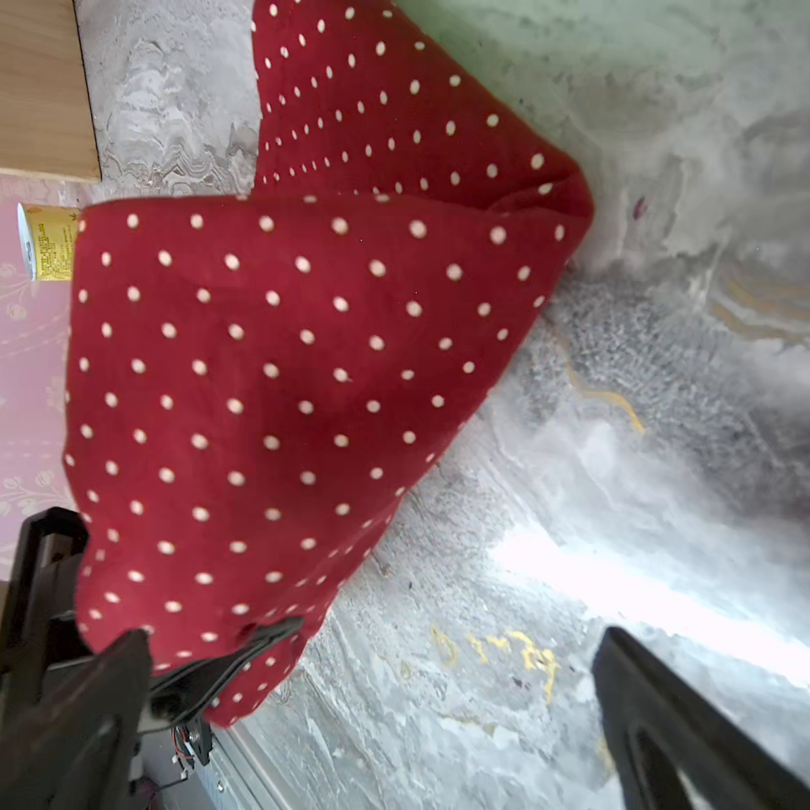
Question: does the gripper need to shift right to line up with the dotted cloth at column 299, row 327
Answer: Nope

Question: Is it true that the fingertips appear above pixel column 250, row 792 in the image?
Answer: Yep

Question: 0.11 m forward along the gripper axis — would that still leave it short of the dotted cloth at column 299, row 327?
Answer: Nope

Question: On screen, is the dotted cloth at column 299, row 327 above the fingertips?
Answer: Yep

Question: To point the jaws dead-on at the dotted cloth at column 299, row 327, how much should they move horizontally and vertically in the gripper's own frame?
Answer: 0.017 m to the left, 0.052 m up

